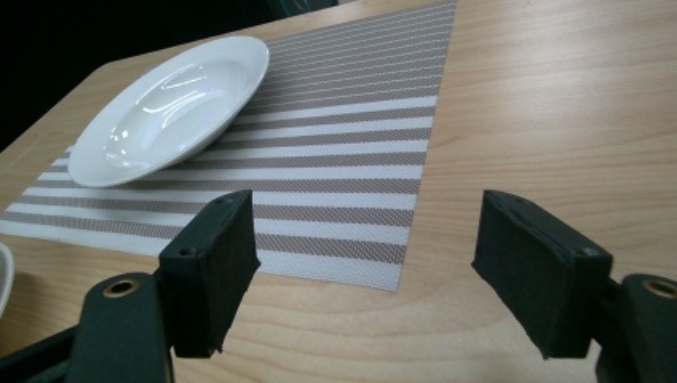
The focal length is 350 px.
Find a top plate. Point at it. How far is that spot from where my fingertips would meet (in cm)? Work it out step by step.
Where the fingertips would meet: at (365, 211), depth ≈ 11.2 cm
Top plate: at (174, 109), depth ≈ 37.8 cm
Ahead = object depth - fingertip depth = 37.8 - 11.2 = 26.6 cm
Right of the fingertips ≈ -18.7 cm
Down from the fingertips ≈ -9.6 cm
Total distance = √(ahead² + right² + down²) = √(26.6² + (-18.7)² + (-9.6)²) = 33.9 cm
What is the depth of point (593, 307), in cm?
6.7
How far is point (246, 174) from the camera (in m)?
0.271
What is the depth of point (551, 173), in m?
0.180
